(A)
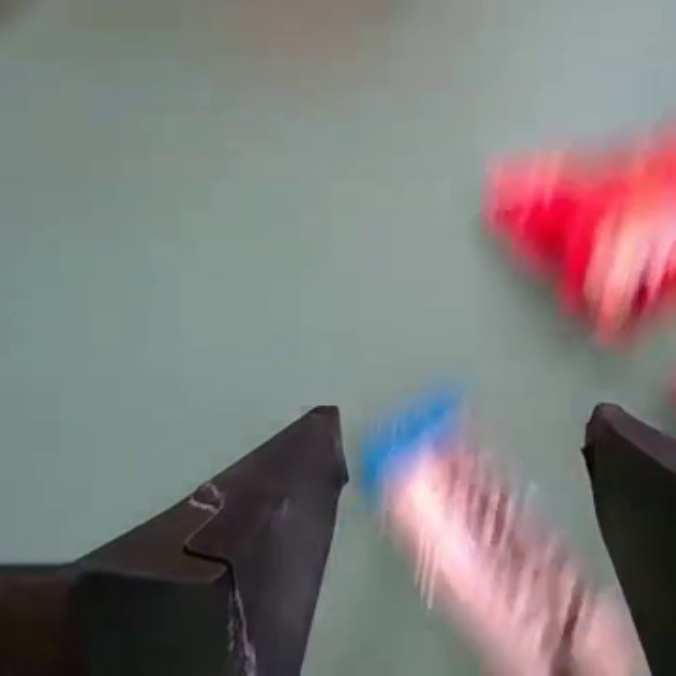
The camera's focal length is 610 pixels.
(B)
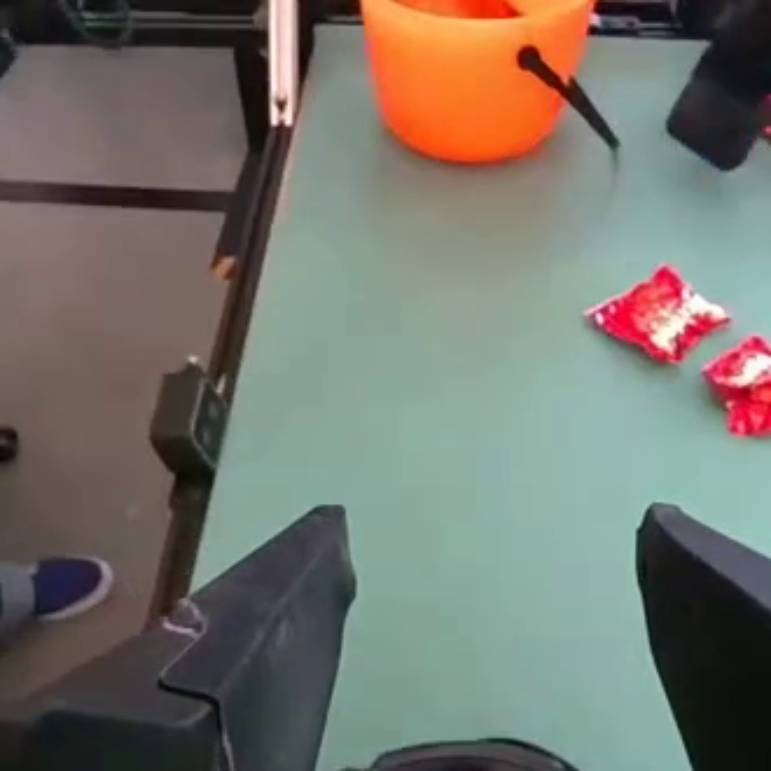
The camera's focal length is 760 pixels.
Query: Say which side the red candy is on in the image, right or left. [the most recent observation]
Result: right
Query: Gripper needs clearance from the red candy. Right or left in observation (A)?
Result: left
